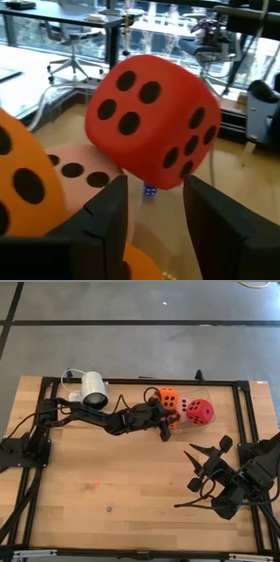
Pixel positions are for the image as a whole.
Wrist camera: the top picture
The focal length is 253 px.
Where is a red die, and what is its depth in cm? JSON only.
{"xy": [152, 116], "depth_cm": 16.5}
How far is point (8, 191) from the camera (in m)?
0.099
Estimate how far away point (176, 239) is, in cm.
25.0
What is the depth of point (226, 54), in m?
2.430
